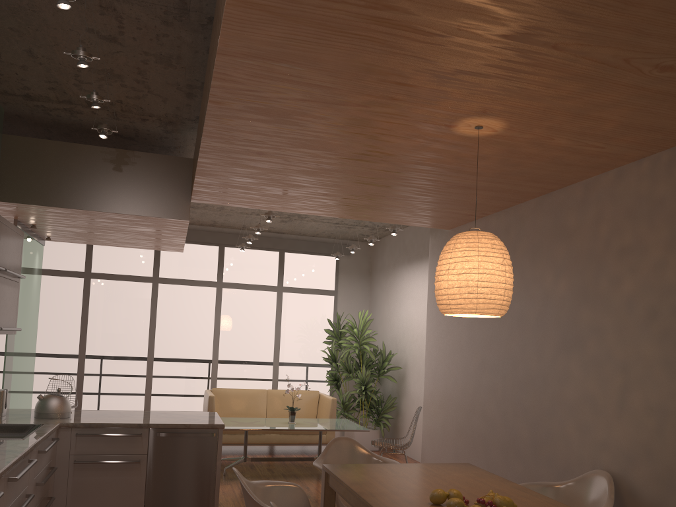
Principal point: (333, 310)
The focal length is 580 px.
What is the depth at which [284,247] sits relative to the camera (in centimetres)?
997

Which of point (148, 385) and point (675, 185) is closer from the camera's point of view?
point (675, 185)

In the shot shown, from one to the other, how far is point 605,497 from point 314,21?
121 inches

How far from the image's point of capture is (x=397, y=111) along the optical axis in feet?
9.91

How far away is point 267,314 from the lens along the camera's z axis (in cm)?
988

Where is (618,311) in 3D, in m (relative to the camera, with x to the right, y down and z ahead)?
(1.79, 0.01, 3.66)

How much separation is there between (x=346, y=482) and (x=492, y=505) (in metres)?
0.84

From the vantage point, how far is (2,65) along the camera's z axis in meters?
4.06

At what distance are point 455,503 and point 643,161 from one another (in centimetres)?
238

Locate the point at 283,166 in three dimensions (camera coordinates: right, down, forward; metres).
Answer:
(-0.35, -1.00, 4.06)

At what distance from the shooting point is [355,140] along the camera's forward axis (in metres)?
3.49

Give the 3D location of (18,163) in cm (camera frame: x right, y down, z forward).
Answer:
(-265, -124, 491)

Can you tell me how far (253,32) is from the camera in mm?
2308

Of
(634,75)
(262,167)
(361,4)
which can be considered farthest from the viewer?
(262,167)

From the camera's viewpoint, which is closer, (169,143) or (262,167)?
(262,167)

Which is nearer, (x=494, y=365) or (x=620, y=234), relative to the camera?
(x=620, y=234)

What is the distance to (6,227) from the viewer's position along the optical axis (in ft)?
12.5

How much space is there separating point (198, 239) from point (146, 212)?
4.44 metres

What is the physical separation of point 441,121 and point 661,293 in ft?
5.29

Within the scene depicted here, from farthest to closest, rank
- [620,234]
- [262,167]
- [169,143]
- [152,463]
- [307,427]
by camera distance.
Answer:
[307,427]
[169,143]
[152,463]
[262,167]
[620,234]

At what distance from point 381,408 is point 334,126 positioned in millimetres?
5908

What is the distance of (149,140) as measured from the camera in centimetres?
549

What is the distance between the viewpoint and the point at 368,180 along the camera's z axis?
170 inches
